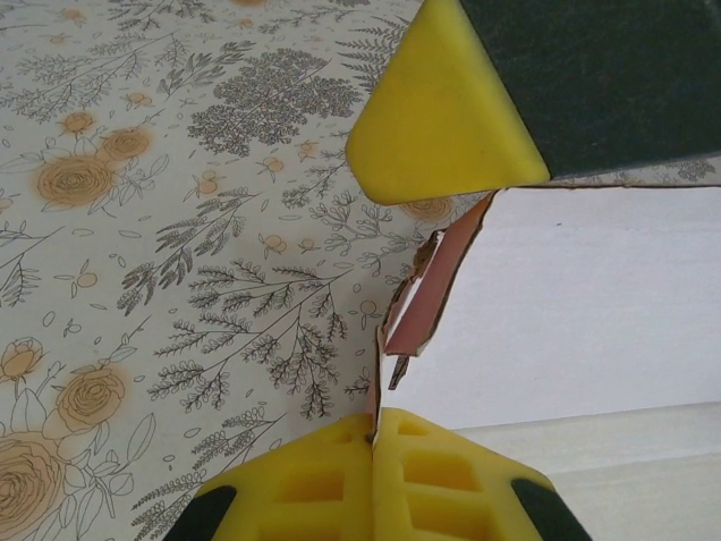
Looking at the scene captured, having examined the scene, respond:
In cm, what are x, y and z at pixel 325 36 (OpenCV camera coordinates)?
(-3.3, -22.1, 41.6)

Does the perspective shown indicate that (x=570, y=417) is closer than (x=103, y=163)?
Yes

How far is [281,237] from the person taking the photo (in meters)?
0.266

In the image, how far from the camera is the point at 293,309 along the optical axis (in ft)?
0.782

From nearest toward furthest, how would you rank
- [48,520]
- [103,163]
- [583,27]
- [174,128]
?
1. [583,27]
2. [48,520]
3. [103,163]
4. [174,128]

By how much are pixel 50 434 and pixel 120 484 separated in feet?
0.126

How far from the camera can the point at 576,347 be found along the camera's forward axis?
18.0 cm

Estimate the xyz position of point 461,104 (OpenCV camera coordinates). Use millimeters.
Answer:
(16, -26, 70)

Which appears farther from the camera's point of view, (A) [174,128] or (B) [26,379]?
(A) [174,128]

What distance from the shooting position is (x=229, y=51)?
37.6 centimetres

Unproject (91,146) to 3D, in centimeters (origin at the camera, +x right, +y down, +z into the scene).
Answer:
(-17.5, -8.0, 28.6)

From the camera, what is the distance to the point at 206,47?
1.232 feet

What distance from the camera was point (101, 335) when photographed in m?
0.214

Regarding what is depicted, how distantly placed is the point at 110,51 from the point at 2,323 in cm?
24.6

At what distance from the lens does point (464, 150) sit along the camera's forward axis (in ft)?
0.242

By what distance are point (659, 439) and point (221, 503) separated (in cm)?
24.5

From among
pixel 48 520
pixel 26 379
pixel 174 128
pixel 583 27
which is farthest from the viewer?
pixel 174 128

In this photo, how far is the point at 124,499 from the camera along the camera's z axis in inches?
6.90

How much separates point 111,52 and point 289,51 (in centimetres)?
14.3

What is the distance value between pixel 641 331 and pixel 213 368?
0.191 metres

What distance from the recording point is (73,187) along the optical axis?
265mm

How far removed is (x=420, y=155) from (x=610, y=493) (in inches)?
8.19

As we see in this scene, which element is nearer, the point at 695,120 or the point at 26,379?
the point at 695,120
